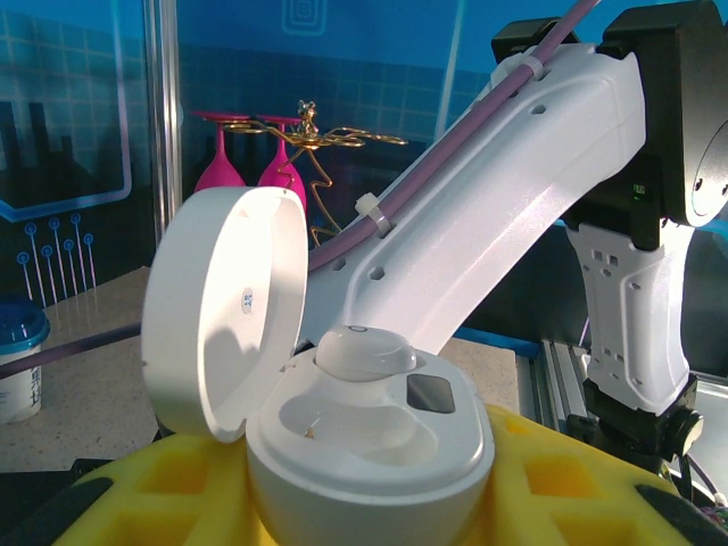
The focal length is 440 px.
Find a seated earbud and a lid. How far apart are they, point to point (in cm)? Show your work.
Seated earbud: at (353, 353), depth ≈ 8.3 cm
Lid: at (225, 289), depth ≈ 7.1 cm
Gap in the image plane ≈ 2.4 cm
Depth gap = 8.3 − 7.1 = 1.2 cm
Distance = √(gap in the image plane² + depth gap²) = √(2.4² + 1.2²) = 2.7 cm
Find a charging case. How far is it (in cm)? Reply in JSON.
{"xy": [380, 461], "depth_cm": 6.0}
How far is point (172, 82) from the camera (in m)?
0.78
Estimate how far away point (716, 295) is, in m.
0.65
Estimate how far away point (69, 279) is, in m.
0.71
